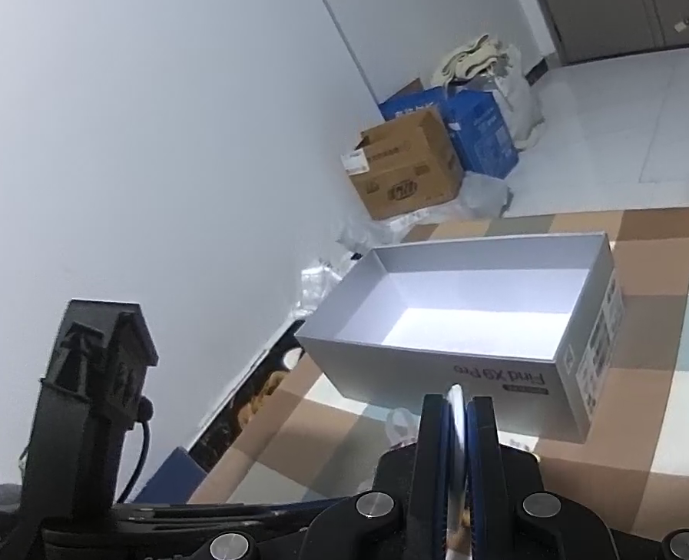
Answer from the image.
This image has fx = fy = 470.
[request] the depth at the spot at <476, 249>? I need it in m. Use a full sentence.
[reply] The spot at <476, 249> sits 0.292 m from the camera.
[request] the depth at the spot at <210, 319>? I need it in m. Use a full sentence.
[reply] The spot at <210, 319> sits 1.118 m from the camera.
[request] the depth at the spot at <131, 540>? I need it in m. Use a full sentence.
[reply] The spot at <131, 540> sits 0.125 m from the camera.
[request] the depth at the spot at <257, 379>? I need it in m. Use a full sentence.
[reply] The spot at <257, 379> sits 1.143 m from the camera.
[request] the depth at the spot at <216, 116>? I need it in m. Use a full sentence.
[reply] The spot at <216, 116> sits 1.103 m from the camera.
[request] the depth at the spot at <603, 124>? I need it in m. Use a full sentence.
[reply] The spot at <603, 124> sits 1.424 m from the camera.
